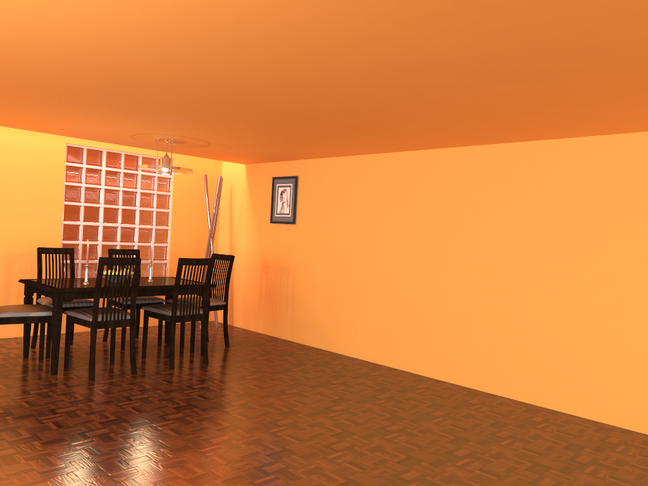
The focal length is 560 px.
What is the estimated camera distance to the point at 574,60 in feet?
6.75

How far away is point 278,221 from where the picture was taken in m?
5.47

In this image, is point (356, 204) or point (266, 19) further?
point (356, 204)

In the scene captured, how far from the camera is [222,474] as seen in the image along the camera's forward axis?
234 cm

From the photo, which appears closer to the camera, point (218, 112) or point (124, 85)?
point (124, 85)

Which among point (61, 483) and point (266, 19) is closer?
point (266, 19)

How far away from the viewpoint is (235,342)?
16.7ft

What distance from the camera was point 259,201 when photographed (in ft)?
18.7

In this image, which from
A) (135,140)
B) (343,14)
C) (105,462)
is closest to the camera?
(343,14)

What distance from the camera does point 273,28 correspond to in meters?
1.90

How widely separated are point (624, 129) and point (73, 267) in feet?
13.5

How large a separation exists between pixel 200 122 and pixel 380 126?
1.18 metres

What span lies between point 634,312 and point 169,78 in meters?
2.83

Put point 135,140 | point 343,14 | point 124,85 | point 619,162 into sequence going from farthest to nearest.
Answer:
1. point 135,140
2. point 619,162
3. point 124,85
4. point 343,14

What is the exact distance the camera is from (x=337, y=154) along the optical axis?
481 centimetres

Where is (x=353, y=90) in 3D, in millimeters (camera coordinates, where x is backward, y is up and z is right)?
(-2660, 721, 139)

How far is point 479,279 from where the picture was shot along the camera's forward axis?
393 centimetres

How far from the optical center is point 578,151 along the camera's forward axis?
11.4ft

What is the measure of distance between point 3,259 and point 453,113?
153 inches

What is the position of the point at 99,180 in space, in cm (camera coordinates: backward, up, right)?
(-527, 59, -211)

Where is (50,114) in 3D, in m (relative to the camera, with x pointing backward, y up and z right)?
(-3.70, 0.84, -1.80)

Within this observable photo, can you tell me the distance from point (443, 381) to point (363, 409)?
0.98m

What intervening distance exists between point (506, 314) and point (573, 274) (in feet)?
1.73
